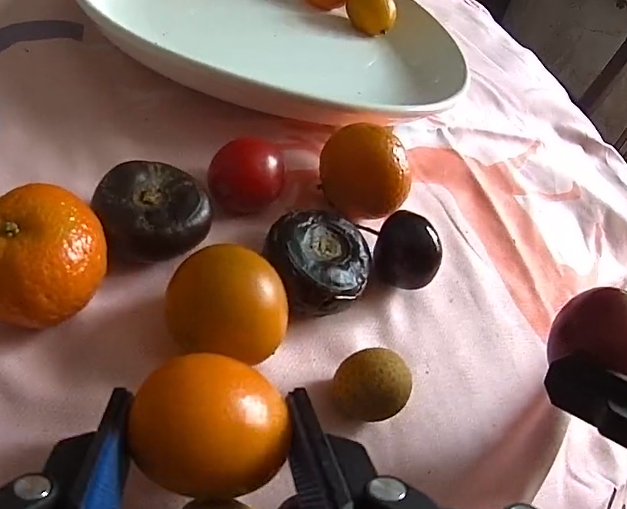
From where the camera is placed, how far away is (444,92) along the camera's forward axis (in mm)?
264

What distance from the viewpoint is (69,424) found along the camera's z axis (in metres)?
0.116

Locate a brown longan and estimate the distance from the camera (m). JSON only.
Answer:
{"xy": [370, 383], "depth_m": 0.142}

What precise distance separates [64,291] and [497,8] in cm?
171.0

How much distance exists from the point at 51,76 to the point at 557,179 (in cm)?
32.0

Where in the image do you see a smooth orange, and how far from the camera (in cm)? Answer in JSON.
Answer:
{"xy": [208, 437], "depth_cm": 9.2}

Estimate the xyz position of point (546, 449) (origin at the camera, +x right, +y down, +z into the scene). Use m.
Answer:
(0.100, 0.076, 0.166)

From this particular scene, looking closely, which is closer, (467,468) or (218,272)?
(218,272)

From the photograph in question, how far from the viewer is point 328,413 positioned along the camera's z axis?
15.0 centimetres

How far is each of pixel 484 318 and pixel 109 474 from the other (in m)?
0.169

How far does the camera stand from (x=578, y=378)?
127 millimetres

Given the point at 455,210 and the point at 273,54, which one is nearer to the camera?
the point at 455,210

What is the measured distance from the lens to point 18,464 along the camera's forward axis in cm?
10.3

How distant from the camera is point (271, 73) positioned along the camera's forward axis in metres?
0.246

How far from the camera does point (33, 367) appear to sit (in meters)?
0.121

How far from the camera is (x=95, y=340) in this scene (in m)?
0.134

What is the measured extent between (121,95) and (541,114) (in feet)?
1.081

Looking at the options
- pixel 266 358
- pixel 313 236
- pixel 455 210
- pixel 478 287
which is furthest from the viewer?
pixel 455 210

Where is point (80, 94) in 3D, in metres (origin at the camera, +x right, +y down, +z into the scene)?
(-0.107, -0.079, 0.197)
